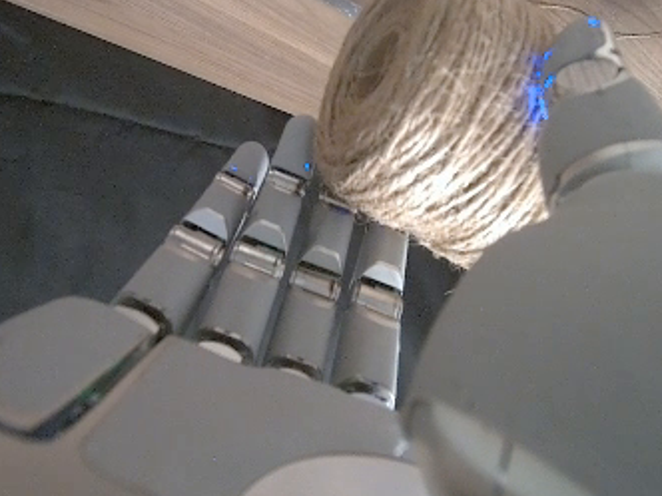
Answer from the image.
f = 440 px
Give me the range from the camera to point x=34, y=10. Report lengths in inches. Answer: 19.8 inches
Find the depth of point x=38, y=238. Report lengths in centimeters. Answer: 50.6 centimeters
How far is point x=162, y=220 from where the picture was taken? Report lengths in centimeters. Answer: 57.5 centimeters
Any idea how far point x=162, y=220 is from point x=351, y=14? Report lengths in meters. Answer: 0.327 meters
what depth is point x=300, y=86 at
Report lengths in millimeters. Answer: 598 millimeters
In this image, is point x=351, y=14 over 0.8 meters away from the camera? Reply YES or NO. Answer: NO
